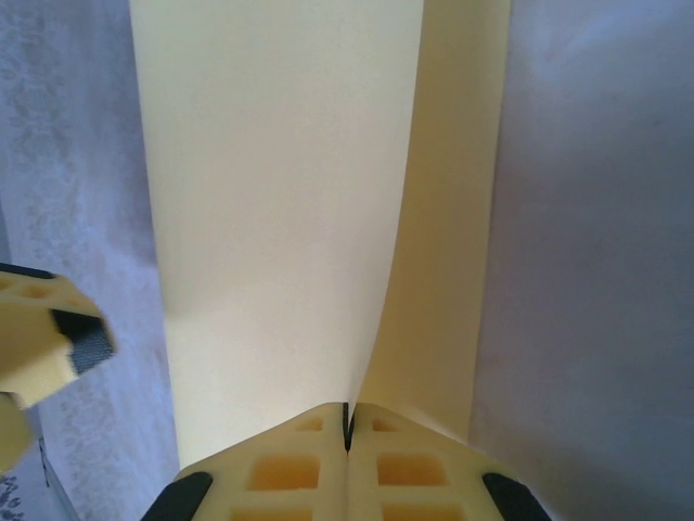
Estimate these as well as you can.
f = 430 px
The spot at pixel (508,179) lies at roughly 8 cm from the camera.
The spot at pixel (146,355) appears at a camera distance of 23 cm.
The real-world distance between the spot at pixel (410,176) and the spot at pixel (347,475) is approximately 6 cm.
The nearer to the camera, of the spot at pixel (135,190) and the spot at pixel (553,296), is the spot at pixel (553,296).
